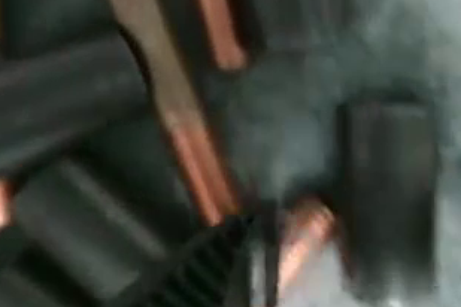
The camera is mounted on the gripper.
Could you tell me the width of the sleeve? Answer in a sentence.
The real width of the sleeve is roughly 0.019 meters.
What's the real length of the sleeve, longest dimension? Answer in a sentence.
The maximum extent of the sleeve is roughly 0.036 meters.
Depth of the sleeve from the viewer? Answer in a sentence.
The sleeve is at a depth of 0.114 meters.
